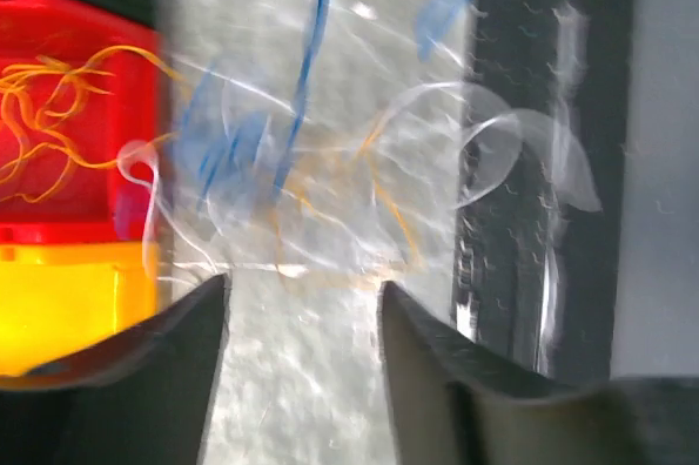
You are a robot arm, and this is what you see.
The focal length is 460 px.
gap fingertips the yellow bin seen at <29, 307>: 0.236 m
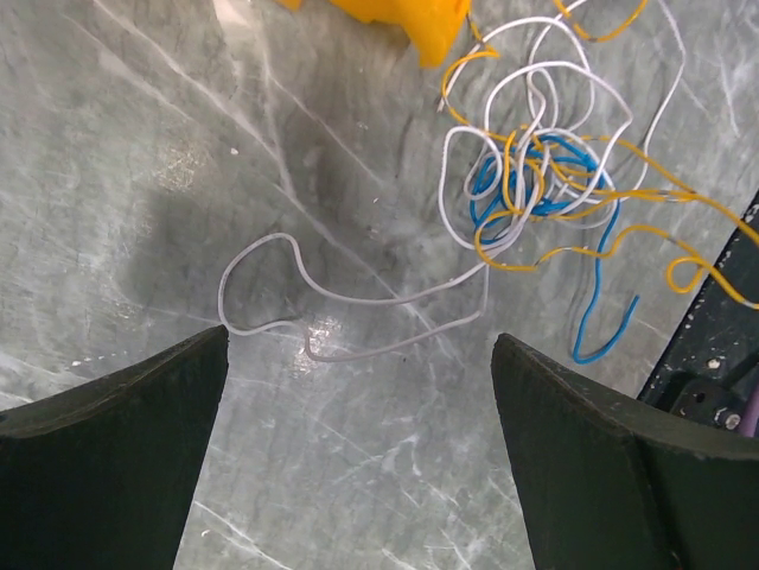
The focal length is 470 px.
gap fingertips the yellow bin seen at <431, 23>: 0.099 m
